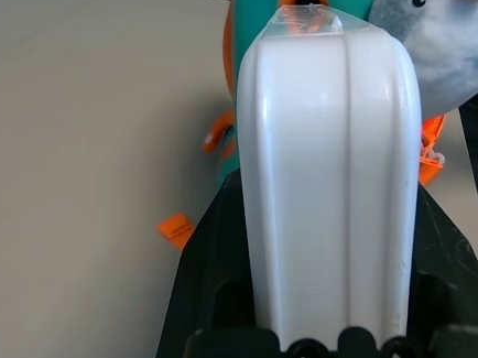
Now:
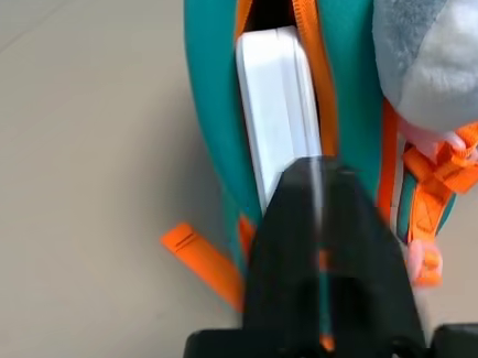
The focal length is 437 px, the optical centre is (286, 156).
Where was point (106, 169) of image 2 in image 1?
[107, 163]
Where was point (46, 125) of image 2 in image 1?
[52, 120]
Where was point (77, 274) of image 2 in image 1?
[80, 251]
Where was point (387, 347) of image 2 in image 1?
on the gripper
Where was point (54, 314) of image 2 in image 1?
[58, 283]
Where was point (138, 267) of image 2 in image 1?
[136, 248]
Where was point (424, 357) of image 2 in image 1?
on the gripper
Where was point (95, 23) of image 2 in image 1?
[98, 36]
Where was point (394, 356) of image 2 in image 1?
on the gripper
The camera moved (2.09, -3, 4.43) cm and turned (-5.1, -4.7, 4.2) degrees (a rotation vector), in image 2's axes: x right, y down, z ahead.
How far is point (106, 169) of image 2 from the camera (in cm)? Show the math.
Match in image 1: (107, 163)
Lens distortion: small
With the camera's turn undone = (107, 163) rotated by (5.1, 4.7, -4.2) degrees = (147, 136)
Shift in x = 147 - 106 = 41 px
Pixels from centre = 147 - 286 = -139 px
Depth = (focal length · move right - pixels from centre · move ahead) / shift = (437 · 2.09 - (-139) · 4.43) / 41 = (913.33 - (-615.77)) / 41 = 1529.1 / 41 = 37.3 cm
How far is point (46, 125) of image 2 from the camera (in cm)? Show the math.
Match in image 1: (52, 120)
Lens distortion: small
With the camera's turn undone = (52, 120) rotated by (5.1, 4.7, -4.2) degrees = (91, 98)
Shift in x = 91 - 46 = 45 px
Pixels from centre = 91 - 286 = -195 px
Depth = (focal length · move right - pixels from centre · move ahead) / shift = (437 · 2.09 - (-195) · 4.43) / 45 = (913.33 - (-863.85)) / 45 = 1777.18 / 45 = 39.5 cm
